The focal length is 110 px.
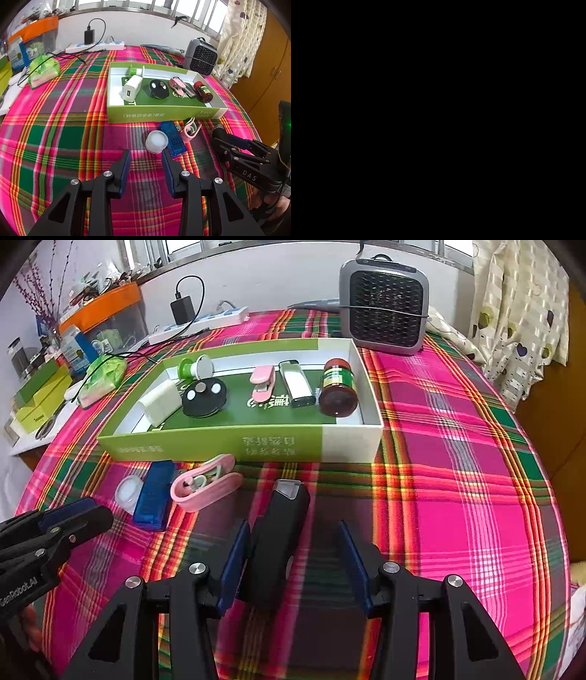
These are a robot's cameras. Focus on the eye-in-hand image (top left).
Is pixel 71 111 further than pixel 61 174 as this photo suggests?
Yes

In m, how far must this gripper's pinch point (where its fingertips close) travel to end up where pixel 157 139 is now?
0.022

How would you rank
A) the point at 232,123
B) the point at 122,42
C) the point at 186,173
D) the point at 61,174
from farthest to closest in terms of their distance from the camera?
the point at 122,42
the point at 232,123
the point at 61,174
the point at 186,173

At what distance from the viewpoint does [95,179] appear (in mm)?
68

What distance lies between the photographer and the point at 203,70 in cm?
31.4

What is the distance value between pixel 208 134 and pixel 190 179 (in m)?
0.142

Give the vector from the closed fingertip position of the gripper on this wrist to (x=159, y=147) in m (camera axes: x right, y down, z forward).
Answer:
(0.017, -0.006, 0.000)

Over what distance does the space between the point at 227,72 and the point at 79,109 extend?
1061mm

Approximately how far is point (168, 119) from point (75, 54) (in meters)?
0.417

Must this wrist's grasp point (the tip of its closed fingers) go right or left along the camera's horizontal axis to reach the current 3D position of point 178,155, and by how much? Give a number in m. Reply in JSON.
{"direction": "right", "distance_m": 0.044}

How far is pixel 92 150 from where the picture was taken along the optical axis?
0.127m

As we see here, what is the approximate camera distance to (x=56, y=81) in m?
0.194

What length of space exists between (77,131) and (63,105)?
0.230ft

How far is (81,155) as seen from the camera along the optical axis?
11.9 centimetres

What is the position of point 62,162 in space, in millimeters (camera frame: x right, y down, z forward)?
(-103, 49, 107)

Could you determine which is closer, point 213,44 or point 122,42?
point 122,42

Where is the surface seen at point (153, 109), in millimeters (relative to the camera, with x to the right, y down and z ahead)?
(11, -18, 149)

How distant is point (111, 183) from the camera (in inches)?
2.81

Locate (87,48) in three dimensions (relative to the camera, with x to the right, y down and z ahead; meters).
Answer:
(-0.225, -0.295, 0.322)

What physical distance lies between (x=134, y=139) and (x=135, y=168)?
1.61 inches

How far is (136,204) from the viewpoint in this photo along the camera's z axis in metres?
0.099

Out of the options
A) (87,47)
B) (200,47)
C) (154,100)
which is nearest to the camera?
(154,100)

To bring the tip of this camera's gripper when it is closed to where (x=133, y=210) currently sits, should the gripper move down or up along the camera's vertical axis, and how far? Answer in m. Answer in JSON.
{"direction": "down", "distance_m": 0.060}

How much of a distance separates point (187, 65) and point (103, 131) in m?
0.325

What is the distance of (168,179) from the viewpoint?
0.265 feet

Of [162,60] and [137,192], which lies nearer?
[137,192]

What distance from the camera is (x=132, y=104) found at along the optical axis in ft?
0.609
